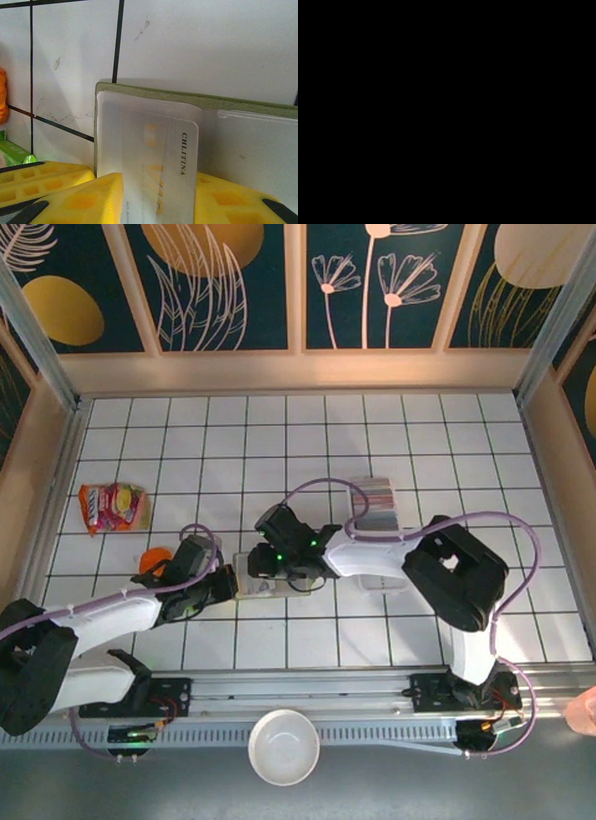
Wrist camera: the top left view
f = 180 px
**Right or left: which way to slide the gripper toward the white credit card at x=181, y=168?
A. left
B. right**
B. right

